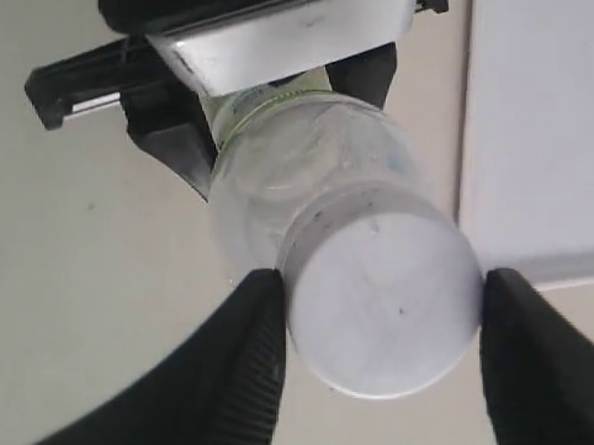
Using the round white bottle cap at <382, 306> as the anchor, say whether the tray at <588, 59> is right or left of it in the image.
Right

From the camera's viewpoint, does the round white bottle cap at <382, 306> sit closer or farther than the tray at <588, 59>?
Closer

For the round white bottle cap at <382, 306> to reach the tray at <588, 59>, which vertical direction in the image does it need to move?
Up

